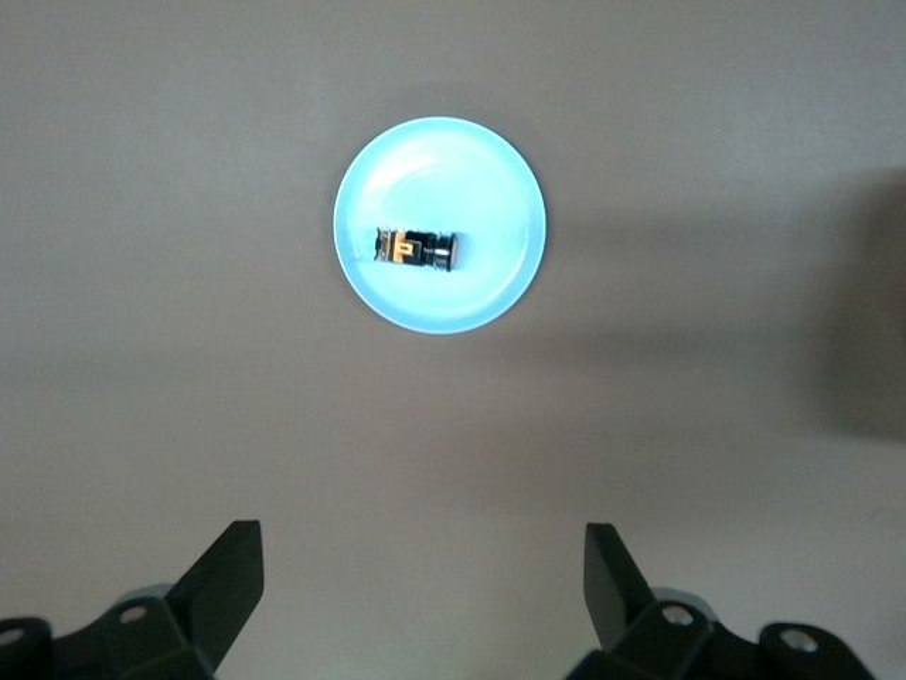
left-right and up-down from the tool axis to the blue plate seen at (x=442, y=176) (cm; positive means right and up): -0.4, 18.3
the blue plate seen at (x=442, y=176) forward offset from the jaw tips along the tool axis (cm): 33.5
